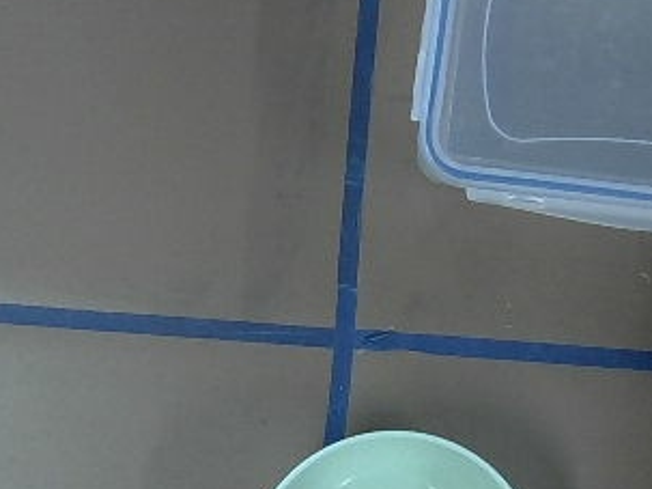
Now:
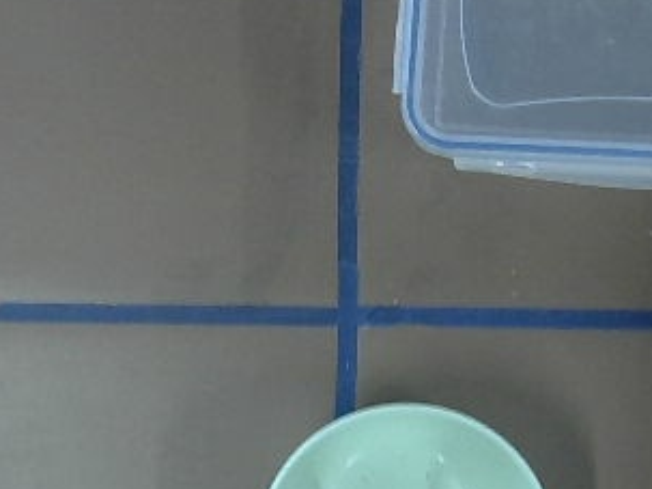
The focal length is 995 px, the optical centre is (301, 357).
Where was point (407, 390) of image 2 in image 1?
[398, 417]
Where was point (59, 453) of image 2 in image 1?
[43, 461]
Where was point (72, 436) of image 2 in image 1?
[57, 444]
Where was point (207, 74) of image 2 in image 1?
[219, 90]
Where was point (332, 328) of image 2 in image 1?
[327, 350]
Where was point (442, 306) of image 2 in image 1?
[437, 335]
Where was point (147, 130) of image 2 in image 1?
[155, 141]
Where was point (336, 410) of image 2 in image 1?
[327, 432]
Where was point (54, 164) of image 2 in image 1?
[58, 169]
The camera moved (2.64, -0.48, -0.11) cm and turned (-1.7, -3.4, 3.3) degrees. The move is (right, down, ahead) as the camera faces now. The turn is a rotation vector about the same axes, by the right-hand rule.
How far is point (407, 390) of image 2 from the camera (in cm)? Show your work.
In image 1: (398, 417)
Lens distortion: small
With the camera's turn undone = (398, 417) rotated by (1.7, 3.4, -3.3) degrees = (460, 380)
Parallax in x = 460 - 407 = 53 px
Pixels from centre = 460 - 301 = 159 px
Depth = (focal length * move right - pixels from centre * move ahead) / parallax = (995 * 2.64 - 159 * (-0.11)) / 53 = (2626.8 - (-17.49)) / 53 = 2644.29 / 53 = 49.9 cm
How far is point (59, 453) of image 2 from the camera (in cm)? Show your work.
In image 1: (43, 461)
Lens distortion: small
With the camera's turn undone = (43, 461) rotated by (1.7, 3.4, -3.3) degrees = (111, 443)
Parallax in x = 111 - 59 = 52 px
Pixels from centre = 111 - 301 = -190 px
Depth = (focal length * move right - pixels from centre * move ahead) / parallax = (995 * 2.64 - (-190) * (-0.11)) / 52 = (2626.8 - 20.9) / 52 = 2605.9 / 52 = 50.1 cm
